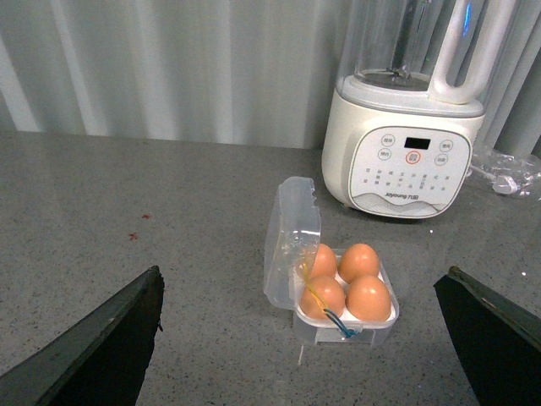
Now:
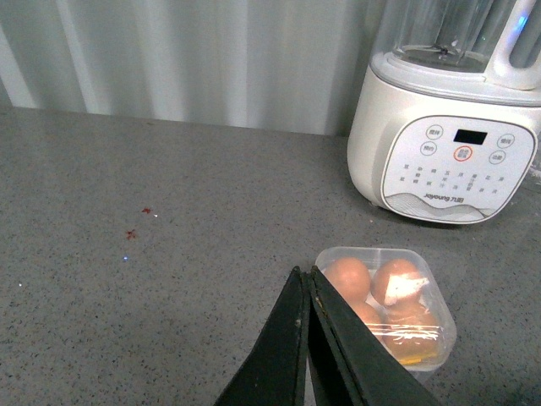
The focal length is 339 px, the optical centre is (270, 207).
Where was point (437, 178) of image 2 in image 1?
[394, 179]
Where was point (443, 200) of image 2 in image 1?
[401, 197]
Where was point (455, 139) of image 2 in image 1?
[405, 146]
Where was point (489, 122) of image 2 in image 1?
[431, 130]
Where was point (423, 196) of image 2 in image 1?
[385, 195]
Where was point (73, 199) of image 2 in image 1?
[79, 209]
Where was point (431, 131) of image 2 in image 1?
[385, 139]
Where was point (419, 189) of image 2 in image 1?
[380, 189]
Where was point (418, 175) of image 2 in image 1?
[378, 177]
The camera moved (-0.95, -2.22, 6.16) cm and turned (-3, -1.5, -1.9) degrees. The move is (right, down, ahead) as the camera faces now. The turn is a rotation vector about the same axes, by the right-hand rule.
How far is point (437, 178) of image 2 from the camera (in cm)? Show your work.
Same point in image 1: (394, 179)
Lens distortion: small
Corrected for the turn = (394, 179) rotated by (3, 1.5, 1.9) degrees = (406, 165)
Parallax in x = 406 - 437 = -31 px
Pixels from centre = 406 - 270 = 136 px
Depth = (focal length * move right - pixels from centre * move ahead) / parallax = (339 * (-0.95) - 136 * 6.16) / (-31) = (-322.05 - 837.76) / (-31) = -1159.81 / (-31) = 37.4 cm
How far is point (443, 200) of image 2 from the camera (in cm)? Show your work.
Same point in image 1: (401, 197)
Lens distortion: small
Corrected for the turn = (401, 197) rotated by (3, 1.5, 1.9) degrees = (412, 184)
Parallax in x = 412 - 443 = -31 px
Pixels from centre = 412 - 270 = 142 px
Depth = (focal length * move right - pixels from centre * move ahead) / parallax = (339 * (-0.95) - 142 * 6.16) / (-31) = (-322.05 - 874.72) / (-31) = -1196.77 / (-31) = 38.6 cm
